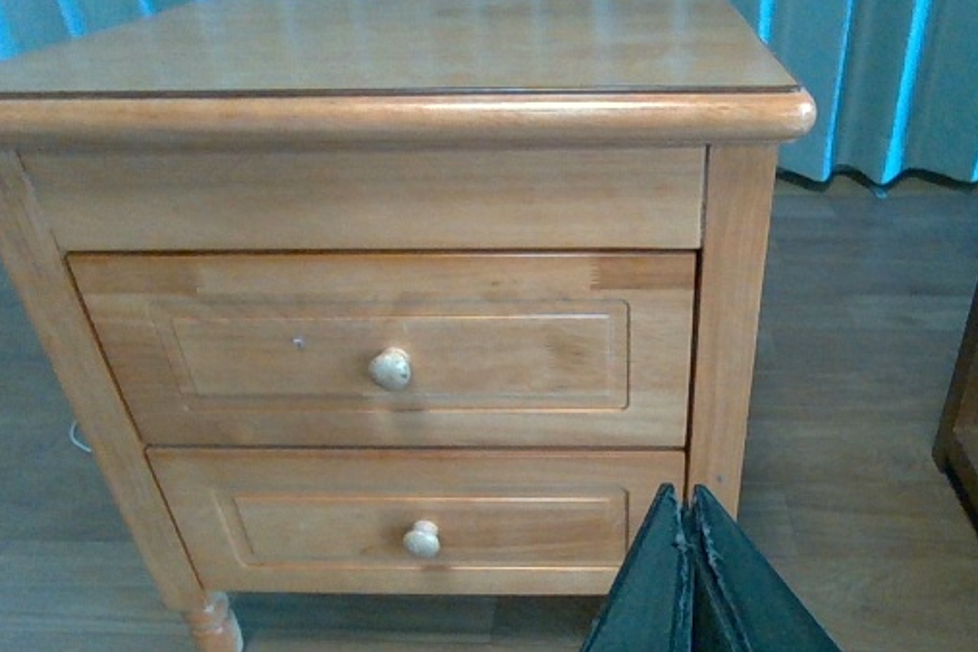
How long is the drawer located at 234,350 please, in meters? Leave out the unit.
0.367
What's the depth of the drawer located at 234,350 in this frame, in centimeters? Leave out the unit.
47.8
